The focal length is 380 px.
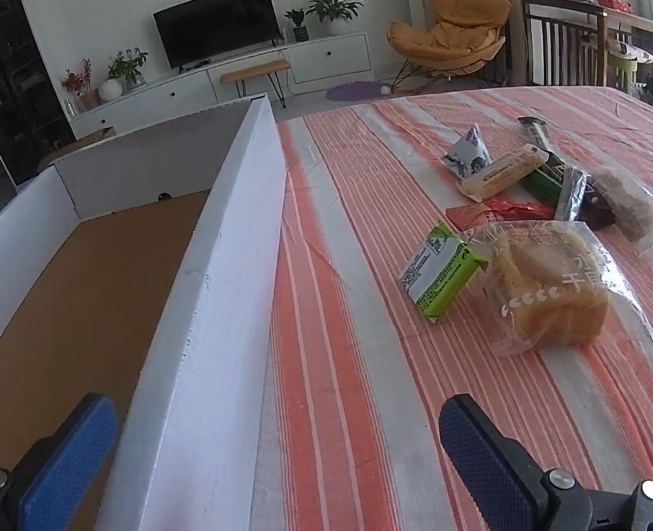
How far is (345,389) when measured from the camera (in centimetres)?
21.3

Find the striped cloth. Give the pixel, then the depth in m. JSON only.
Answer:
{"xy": [364, 418], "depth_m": 0.197}

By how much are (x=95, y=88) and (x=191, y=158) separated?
2852mm

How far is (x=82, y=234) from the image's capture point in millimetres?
420

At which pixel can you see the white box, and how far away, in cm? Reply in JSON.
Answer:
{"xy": [208, 330], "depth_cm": 15.5}

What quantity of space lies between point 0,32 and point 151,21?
1300mm

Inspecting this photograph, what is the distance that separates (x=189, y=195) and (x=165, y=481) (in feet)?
1.281

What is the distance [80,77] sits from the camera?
7.435 feet

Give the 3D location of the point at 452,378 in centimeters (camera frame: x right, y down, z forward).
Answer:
(7.5, 6.4, 20.7)

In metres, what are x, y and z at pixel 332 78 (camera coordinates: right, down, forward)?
(0.075, -1.379, 2.586)

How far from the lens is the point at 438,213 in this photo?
336mm

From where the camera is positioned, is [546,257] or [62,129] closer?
[546,257]

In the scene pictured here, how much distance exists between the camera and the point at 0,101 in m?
2.040

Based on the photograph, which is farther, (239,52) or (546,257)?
(239,52)

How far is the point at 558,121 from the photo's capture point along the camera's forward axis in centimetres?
48.8

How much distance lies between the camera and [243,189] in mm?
243

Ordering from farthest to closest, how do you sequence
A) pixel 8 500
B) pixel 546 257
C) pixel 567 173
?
pixel 567 173 > pixel 546 257 > pixel 8 500

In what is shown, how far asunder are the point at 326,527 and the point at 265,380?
0.328ft

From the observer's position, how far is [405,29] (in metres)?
1.931
